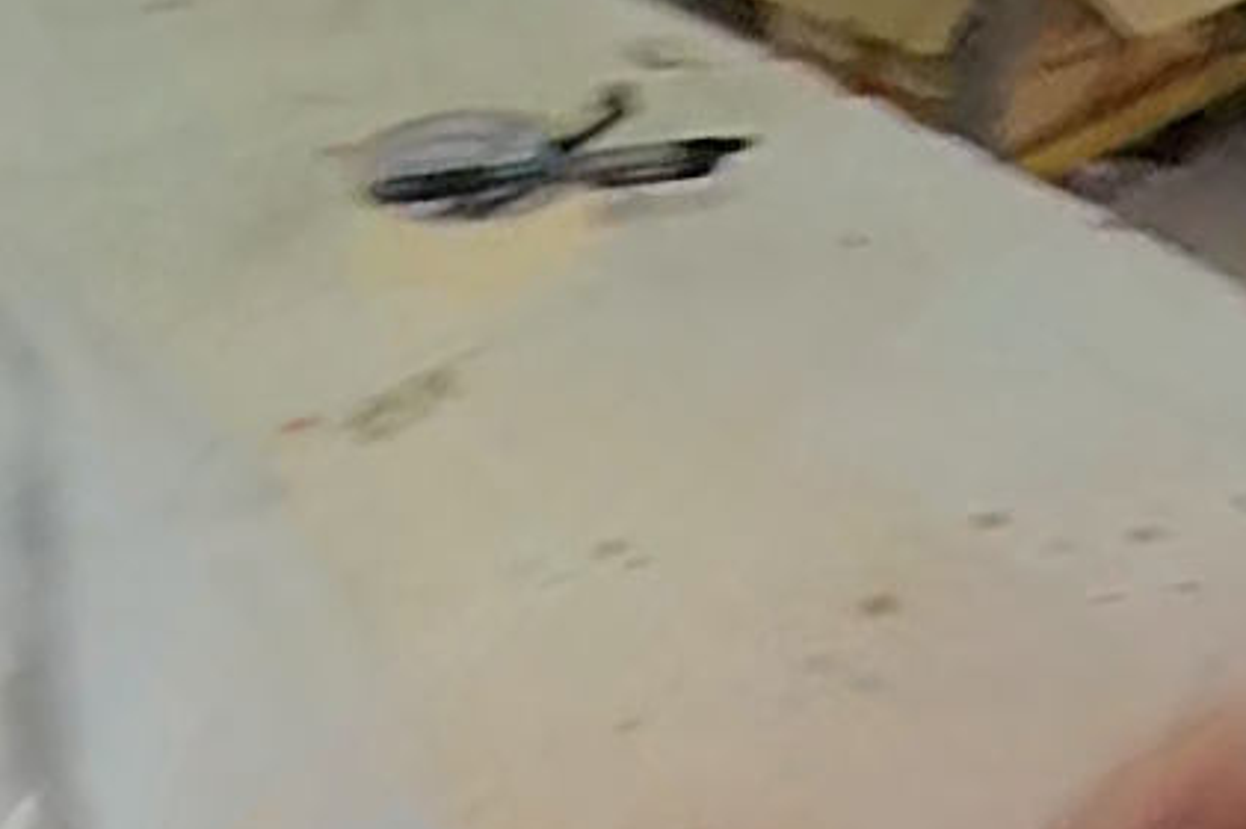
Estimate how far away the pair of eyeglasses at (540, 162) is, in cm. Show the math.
Edges: (366, 199), (754, 137)
Real span ≈ 14.4 cm
Span in the image = √((754 − 366)² + (199 − 137)²) = 393 px
Focal length ≈ 1800 px
Distance = focal length × real span ÷ span in the image = 1800 × 14.4 ÷ 393 = 66.0 cm
